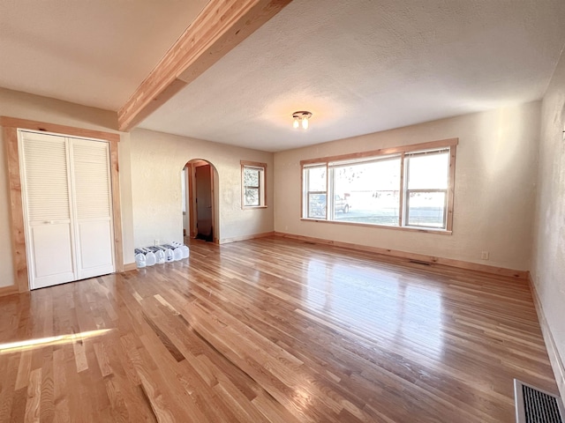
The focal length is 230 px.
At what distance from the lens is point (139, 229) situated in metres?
4.55

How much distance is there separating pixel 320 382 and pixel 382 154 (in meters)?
4.38

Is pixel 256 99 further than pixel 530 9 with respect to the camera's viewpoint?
Yes

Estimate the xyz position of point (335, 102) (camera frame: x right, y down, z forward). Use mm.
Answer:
(751, -1534, 3256)

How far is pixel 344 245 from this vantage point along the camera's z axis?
5.52 metres

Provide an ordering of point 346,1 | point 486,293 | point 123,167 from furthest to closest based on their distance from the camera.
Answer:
point 123,167 → point 486,293 → point 346,1

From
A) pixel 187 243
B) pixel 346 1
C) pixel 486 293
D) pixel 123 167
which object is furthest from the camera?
pixel 187 243

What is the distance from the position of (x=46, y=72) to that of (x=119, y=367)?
306 centimetres

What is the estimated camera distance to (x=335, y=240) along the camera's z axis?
571cm

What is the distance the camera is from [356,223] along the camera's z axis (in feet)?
17.3

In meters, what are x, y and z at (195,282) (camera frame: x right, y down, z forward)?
(-1.26, 1.03, 3.35)

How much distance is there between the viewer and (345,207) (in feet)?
18.6

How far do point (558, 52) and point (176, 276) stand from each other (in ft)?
16.6

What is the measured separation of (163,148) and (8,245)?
2741 mm

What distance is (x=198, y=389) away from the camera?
1.49m

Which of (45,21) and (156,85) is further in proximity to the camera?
(156,85)

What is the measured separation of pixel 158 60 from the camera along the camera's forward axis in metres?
2.32

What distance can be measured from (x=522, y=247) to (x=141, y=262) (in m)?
6.06

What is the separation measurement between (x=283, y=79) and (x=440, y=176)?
10.9 ft

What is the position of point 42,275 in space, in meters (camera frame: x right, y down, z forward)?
(-3.26, 0.87, 3.15)

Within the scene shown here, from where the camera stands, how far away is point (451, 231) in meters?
4.00

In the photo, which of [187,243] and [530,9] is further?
[187,243]

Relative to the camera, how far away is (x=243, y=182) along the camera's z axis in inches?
248
